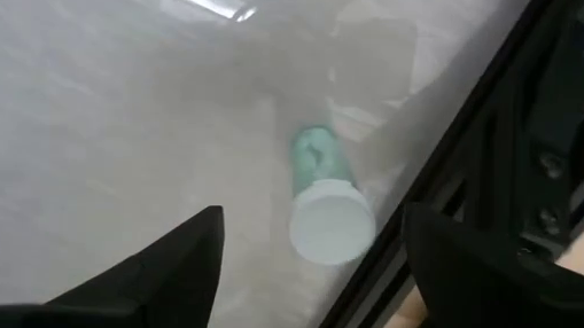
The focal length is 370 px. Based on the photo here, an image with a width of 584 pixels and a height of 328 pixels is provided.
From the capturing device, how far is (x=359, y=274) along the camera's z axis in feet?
0.624

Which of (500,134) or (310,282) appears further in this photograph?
(310,282)

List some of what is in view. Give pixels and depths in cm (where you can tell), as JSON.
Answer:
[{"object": "white-capped bottle", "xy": [325, 204], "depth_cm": 10.3}, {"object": "dark frame rail", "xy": [461, 186]}]

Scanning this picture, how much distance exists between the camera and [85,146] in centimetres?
17.6

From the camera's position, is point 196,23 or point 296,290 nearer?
point 196,23

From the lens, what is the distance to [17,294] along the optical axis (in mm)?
227

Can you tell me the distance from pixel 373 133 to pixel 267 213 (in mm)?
66

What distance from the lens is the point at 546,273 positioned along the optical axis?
6.7 centimetres

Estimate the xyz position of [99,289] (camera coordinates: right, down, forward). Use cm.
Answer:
(-3.2, 2.1, 6.1)

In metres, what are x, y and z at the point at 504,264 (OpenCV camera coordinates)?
(0.040, 0.019, 0.070)

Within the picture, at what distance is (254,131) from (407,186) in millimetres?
76

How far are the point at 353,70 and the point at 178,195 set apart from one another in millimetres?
104

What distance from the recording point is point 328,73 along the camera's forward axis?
0.504 feet

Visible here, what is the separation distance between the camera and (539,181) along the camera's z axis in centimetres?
10.7

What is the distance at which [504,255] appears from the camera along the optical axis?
7.4cm

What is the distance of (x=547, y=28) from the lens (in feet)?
0.389

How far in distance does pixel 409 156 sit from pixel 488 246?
9.3 centimetres

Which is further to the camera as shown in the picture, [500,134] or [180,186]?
[180,186]
